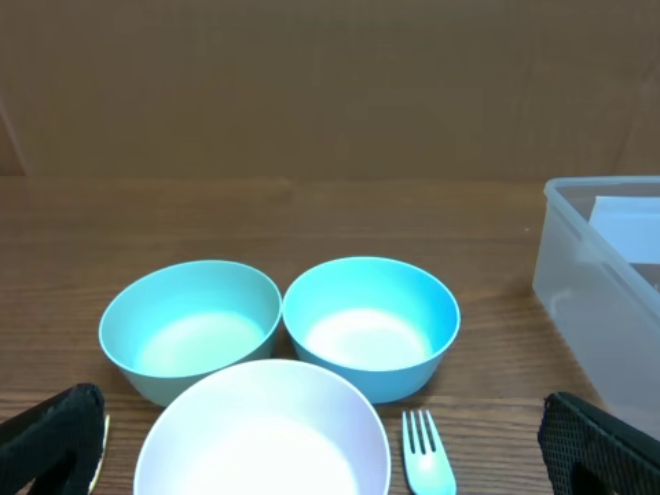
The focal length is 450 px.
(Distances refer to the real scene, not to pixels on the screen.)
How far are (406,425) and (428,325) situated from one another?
0.087 m

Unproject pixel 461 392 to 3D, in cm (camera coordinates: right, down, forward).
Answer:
(8.8, 9.7, 30.0)

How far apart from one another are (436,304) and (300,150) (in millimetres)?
333

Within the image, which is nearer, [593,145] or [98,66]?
[98,66]

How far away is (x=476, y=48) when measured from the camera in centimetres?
52.1

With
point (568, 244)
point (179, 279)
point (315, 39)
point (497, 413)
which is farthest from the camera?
point (315, 39)

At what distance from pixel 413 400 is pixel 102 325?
20.7 centimetres

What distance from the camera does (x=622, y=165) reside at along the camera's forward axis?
59.4cm

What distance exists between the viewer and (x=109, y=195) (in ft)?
1.851

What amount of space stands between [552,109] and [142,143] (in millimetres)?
528

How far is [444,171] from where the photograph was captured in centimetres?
60.2

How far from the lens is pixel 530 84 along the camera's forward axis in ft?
1.778

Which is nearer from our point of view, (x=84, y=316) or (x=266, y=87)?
(x=84, y=316)

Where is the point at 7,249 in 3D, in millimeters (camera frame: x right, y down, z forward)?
(-332, 2, 453)

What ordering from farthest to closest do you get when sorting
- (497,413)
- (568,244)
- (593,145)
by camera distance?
(593,145)
(568,244)
(497,413)

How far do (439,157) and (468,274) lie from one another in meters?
0.227

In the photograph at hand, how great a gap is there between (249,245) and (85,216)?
0.694ft

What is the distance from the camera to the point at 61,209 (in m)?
0.530

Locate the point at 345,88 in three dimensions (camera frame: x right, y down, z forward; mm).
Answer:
(19, -194, 547)

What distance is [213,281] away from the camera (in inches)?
13.96

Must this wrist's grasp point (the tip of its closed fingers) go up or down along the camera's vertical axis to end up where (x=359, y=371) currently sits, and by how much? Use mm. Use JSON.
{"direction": "down", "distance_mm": 40}

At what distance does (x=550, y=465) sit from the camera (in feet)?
0.300

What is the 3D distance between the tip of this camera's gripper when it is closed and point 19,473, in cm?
5.4

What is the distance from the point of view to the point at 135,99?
558 mm

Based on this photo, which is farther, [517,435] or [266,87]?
[266,87]

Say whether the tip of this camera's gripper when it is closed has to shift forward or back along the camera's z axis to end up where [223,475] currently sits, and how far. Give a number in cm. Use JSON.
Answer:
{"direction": "forward", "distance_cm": 14.8}

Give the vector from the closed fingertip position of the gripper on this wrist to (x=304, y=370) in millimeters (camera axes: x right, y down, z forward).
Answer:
(-13, 37, 161)
